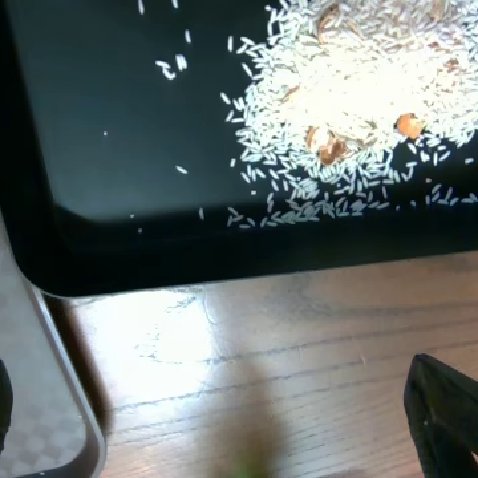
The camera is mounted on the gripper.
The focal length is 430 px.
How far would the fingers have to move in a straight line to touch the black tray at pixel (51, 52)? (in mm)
Around 179 millimetres.
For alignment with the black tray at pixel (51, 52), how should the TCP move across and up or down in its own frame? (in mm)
Left 71 millimetres and up 66 millimetres.
